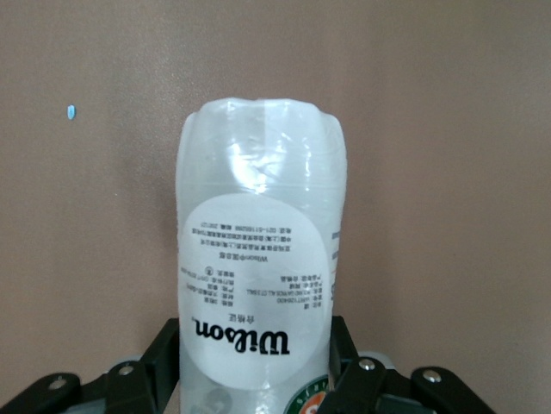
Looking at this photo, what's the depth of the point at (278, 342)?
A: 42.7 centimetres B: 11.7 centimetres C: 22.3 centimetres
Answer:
B
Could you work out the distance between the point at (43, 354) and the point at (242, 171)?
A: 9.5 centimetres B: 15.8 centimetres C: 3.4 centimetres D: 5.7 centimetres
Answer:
B
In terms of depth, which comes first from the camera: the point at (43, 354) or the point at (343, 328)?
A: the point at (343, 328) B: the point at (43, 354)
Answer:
A
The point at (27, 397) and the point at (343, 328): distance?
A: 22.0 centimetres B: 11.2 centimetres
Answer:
B
